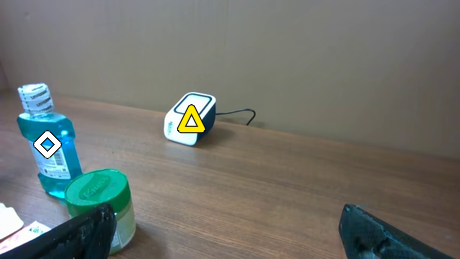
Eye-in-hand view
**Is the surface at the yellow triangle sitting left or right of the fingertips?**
left

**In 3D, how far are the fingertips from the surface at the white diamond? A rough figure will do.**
0.33 m

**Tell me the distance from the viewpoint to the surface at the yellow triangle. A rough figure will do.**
0.52 m

